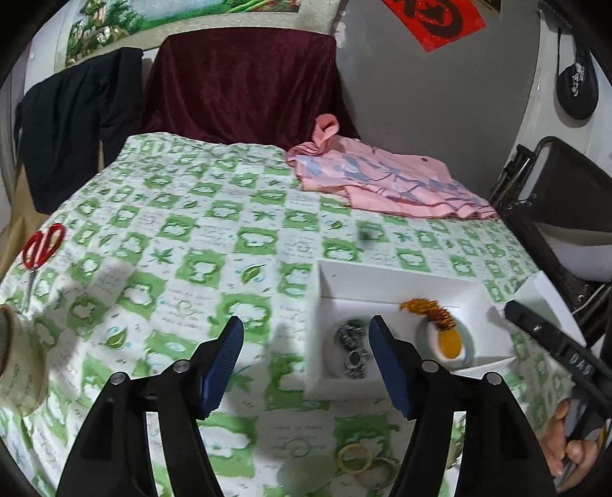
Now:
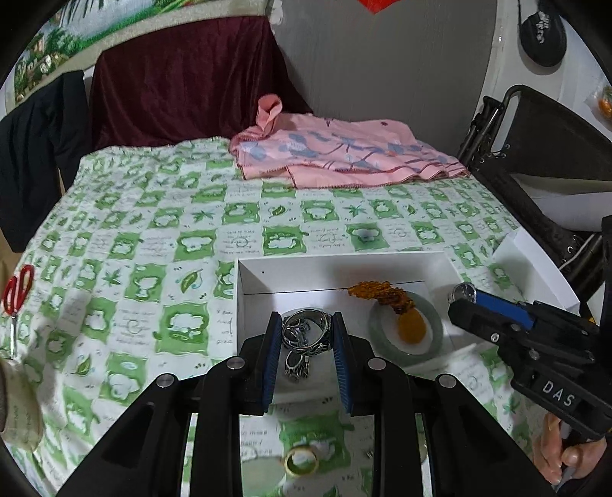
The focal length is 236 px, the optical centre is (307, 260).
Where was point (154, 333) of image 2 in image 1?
[209, 317]
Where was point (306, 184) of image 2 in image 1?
[360, 205]
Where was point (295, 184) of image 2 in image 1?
[350, 204]
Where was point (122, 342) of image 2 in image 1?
[169, 322]
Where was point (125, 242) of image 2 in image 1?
[179, 224]
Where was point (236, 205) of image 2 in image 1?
[296, 212]
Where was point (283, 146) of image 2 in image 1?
[337, 165]
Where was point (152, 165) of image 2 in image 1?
[206, 158]
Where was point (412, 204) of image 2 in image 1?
[450, 239]
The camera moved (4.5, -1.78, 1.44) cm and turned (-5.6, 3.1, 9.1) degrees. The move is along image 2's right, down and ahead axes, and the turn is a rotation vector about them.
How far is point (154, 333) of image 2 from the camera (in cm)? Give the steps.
Same point in image 1: (209, 317)
Lens distortion: too large to triangulate
Estimated depth ≈ 15.5 cm
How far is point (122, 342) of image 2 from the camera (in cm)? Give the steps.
Same point in image 1: (169, 322)
Lens distortion: too large to triangulate
Estimated depth ≈ 14.1 cm
